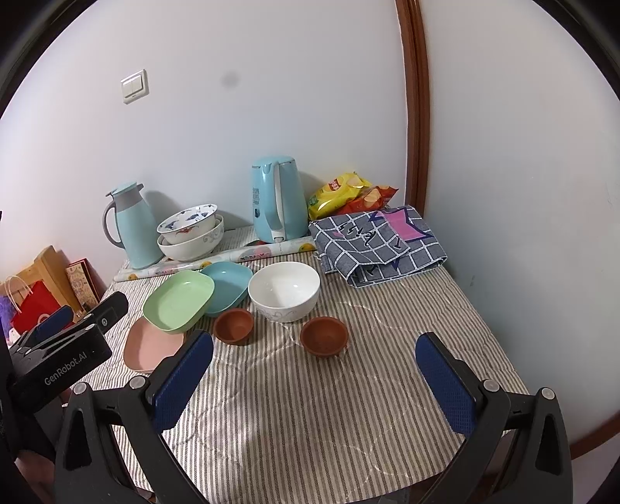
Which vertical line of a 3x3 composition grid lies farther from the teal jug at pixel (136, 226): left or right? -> Right
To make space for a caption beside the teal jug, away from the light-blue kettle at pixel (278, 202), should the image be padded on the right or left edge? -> Left
